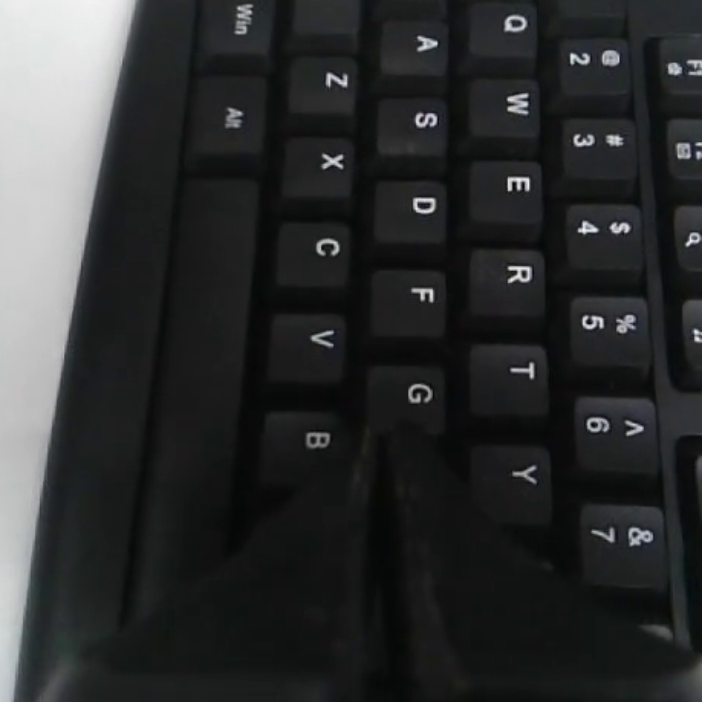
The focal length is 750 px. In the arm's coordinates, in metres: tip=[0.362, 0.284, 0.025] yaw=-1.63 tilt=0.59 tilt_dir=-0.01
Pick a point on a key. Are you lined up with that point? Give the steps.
Key: at (237, 13)
Spot straight below the gripper: (380, 511)
Gap right in the picture: about -0.032 m
Gap up in the picture: about 0.104 m
Picture right, in the arm's axes = (cos(yaw), sin(yaw)) = (cos(-1.63), sin(-1.63)) = (-0.059, -0.998)
Picture up, in the arm's axes = (-sin(yaw), cos(yaw)) = (0.998, -0.059)
Move = gap right * picture right + gap up * picture up = -0.032 * (-0.059, -0.998) + 0.104 * (0.998, -0.059) = (0.106, 0.026) m
New position = tip + move = (0.362, 0.284) + (0.106, 0.026) = (0.468, 0.310) m
Distance to move = sqrt(0.106^2 + 0.026^2) = 0.109 m
Lined up (within 0.02 m)? 0.109 >= 0.02, so no
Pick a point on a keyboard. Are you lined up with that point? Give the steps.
Keyboard: at (468, 204)
Spot straight below the gripper: (380, 511)
Gap right in the picture: about 0.018 m
Gap up in the picture: about 0.058 m
Picture right, in the arm's axes = (cos(yaw), sin(yaw)) = (cos(-1.63), sin(-1.63)) = (-0.059, -0.998)
Picture up, in the arm's axes = (-sin(yaw), cos(yaw)) = (0.998, -0.059)
Move = gap right * picture right + gap up * picture up = 0.018 * (-0.059, -0.998) + 0.058 * (0.998, -0.059) = (0.057, -0.021) m
New position = tip + move = (0.362, 0.284) + (0.057, -0.021) = (0.419, 0.263) m
Distance to move = sqrt(0.057^2 + (-0.021)^2) = 0.061 m
Lined up (within 0.02 m)? 0.061 >= 0.02, so no
